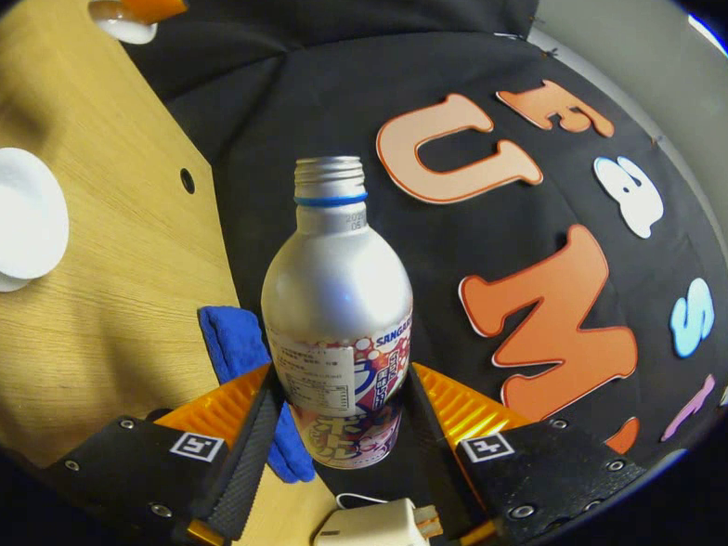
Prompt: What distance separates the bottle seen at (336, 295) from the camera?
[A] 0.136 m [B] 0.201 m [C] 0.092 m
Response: [C]

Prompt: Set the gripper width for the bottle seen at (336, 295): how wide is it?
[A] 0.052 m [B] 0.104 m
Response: [A]

